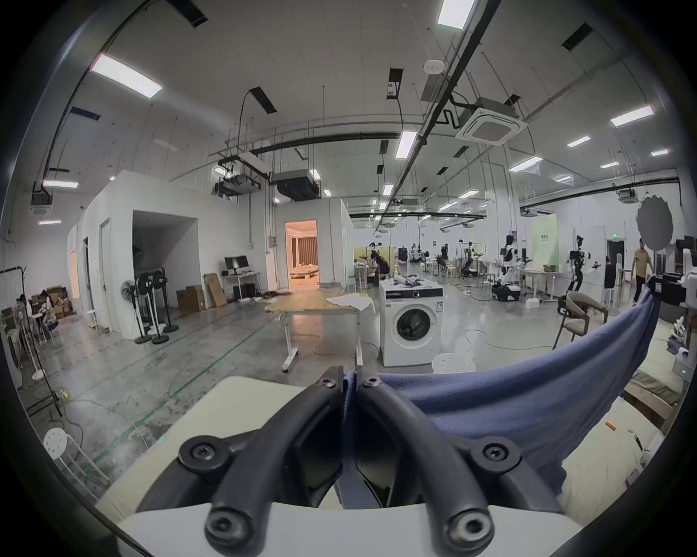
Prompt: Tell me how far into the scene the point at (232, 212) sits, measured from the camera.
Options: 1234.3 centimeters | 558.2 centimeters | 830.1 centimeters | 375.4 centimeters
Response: 558.2 centimeters

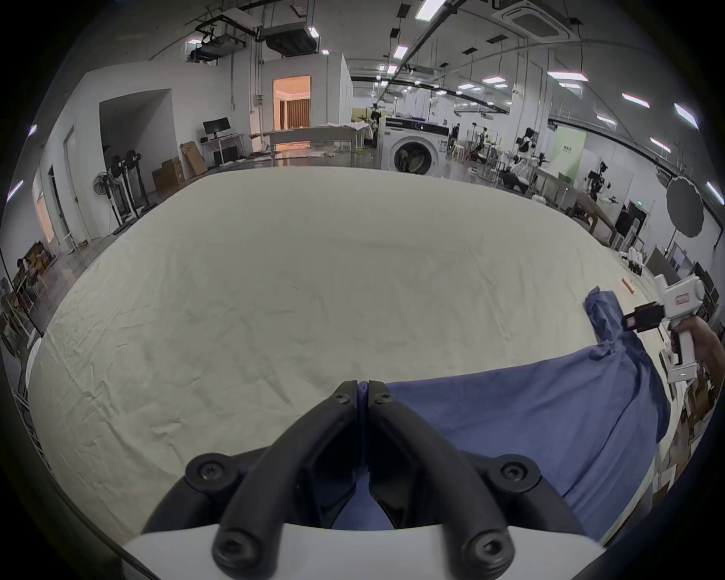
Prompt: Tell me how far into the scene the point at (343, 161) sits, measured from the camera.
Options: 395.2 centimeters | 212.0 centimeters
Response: 395.2 centimeters

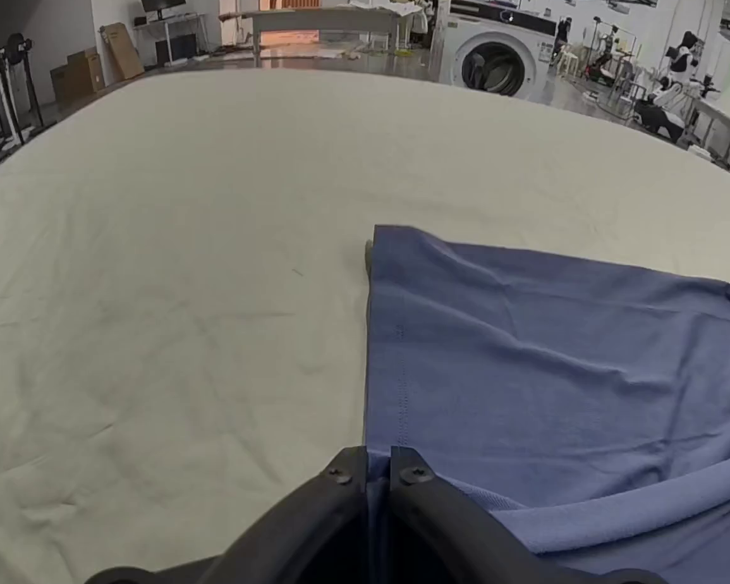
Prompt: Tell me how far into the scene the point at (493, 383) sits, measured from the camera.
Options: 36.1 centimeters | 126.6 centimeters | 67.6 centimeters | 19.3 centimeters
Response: 19.3 centimeters

